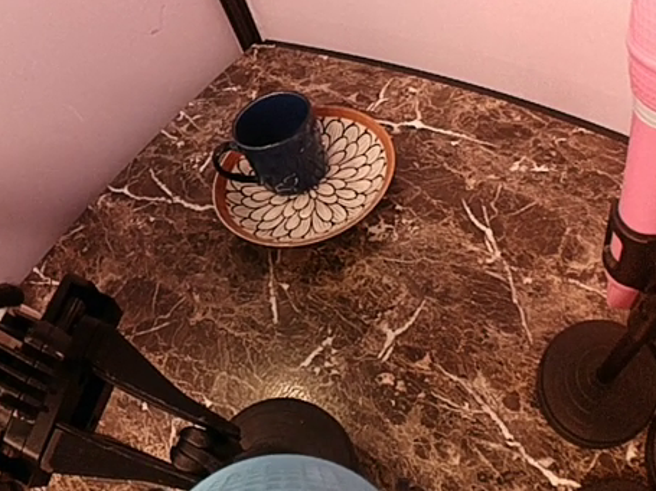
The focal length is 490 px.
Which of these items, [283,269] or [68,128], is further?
[68,128]

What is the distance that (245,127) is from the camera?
52.4cm

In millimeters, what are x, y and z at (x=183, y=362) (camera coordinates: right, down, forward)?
(-144, 117, 472)

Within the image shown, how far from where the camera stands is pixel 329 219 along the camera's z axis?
51.8cm

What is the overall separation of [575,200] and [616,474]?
10.75 inches

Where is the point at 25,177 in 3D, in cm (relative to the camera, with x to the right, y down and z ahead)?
(-42.3, -9.9, 59.9)

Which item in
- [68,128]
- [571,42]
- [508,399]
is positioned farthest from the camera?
[68,128]

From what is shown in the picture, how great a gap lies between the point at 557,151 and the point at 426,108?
17.2 cm

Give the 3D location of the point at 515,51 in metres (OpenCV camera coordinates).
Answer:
(0.230, -0.235, 0.540)

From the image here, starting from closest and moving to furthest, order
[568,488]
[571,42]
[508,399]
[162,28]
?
[568,488] → [508,399] → [571,42] → [162,28]

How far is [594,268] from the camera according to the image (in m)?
0.426

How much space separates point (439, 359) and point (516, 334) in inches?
2.89

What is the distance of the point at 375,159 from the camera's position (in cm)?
53.8

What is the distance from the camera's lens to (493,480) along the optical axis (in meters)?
0.346

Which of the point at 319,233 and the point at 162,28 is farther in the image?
the point at 162,28

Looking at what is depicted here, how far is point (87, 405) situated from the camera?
19.7cm

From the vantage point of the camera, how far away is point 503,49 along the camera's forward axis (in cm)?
55.0

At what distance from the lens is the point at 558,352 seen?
1.236ft

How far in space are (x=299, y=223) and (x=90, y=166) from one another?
1.242ft

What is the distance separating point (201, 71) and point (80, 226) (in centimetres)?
34.0

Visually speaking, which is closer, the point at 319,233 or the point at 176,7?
the point at 319,233

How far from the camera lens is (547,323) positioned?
41.0 centimetres

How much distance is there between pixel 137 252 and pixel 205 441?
1.356 feet
